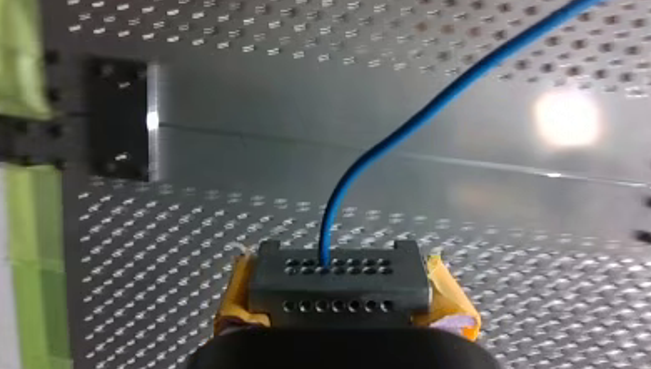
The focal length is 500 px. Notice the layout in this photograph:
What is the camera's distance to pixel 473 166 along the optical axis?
1.350 feet

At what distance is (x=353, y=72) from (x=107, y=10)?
0.199m

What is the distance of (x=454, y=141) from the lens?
408 mm

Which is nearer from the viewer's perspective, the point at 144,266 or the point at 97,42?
the point at 97,42

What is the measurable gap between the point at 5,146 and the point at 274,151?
237mm

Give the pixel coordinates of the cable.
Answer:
[408, 134]

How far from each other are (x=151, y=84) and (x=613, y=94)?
0.364m

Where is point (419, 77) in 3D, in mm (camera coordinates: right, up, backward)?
(74, 84, -399)

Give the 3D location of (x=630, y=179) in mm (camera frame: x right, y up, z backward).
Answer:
(245, 4, -404)

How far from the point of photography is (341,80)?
1.325 feet

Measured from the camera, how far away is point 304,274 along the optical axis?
11.3 cm

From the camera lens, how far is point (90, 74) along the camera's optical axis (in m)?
0.417

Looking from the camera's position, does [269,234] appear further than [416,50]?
Yes

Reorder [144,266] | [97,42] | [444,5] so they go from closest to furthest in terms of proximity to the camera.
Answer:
[444,5]
[97,42]
[144,266]

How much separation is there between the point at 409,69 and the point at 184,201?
0.720 ft

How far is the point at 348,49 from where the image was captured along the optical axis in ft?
1.304

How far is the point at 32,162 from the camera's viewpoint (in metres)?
0.440

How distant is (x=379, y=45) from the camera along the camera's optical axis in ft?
1.297
